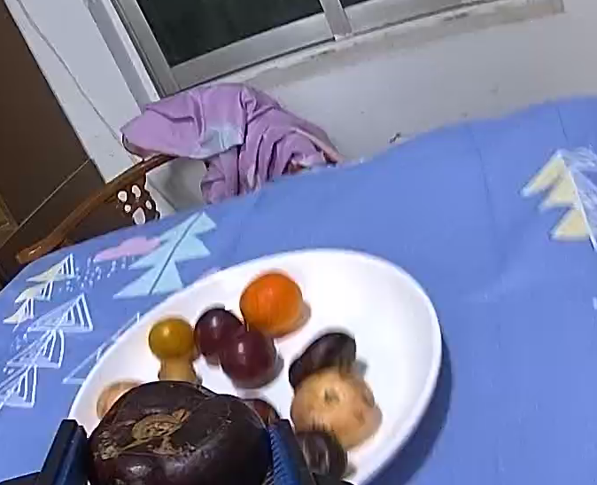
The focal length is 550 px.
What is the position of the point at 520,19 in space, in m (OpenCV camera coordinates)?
(0.583, -0.562, 1.223)

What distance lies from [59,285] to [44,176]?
0.834 meters

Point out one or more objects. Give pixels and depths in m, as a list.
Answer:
- dark purple-brown fruit (179, 453): 0.101 m
- plate (388, 305): 0.372 m

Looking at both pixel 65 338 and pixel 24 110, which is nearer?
pixel 65 338

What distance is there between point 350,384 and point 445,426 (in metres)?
0.064

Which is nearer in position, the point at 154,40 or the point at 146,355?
the point at 146,355

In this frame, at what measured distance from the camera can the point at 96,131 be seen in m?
1.521

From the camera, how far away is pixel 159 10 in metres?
1.473

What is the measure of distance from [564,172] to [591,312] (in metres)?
0.172

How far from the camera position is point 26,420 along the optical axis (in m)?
0.422

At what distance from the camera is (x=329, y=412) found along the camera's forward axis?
0.931 ft

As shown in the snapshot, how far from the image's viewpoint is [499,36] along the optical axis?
49.12 inches

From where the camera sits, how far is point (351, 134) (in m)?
1.445

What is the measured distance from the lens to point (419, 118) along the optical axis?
139.0 cm

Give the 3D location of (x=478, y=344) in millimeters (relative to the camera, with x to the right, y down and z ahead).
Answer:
(120, 63, 341)

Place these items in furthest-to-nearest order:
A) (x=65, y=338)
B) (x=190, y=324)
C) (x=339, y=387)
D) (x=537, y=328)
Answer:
(x=65, y=338) → (x=190, y=324) → (x=537, y=328) → (x=339, y=387)

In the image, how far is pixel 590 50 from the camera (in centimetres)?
121.1

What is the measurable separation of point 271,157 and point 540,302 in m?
0.788
